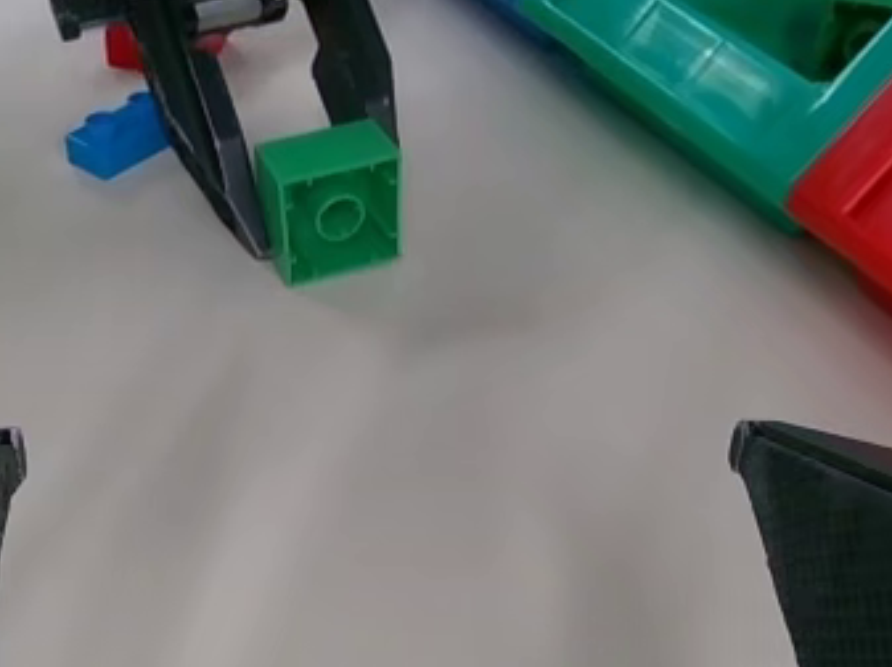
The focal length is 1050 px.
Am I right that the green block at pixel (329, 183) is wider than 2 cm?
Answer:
Yes
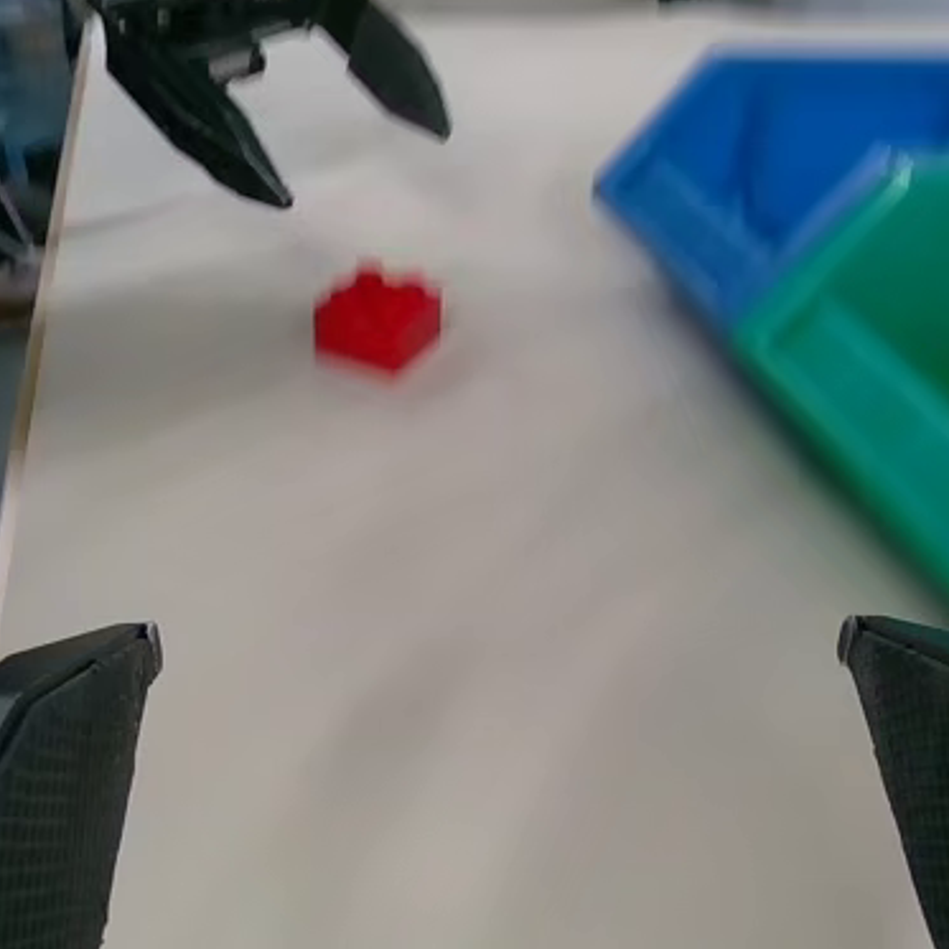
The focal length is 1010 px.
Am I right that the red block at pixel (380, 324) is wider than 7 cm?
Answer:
No
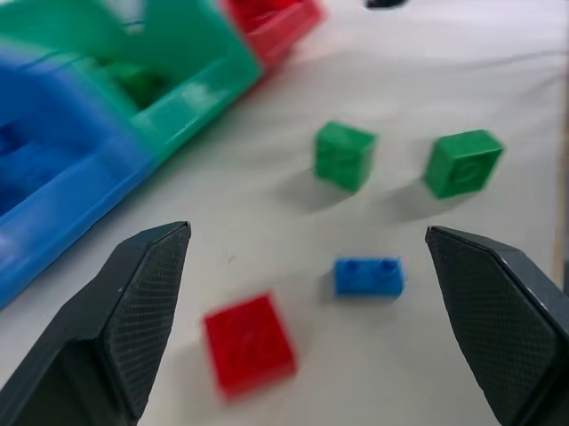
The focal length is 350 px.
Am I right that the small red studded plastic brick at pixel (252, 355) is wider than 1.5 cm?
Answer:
Yes
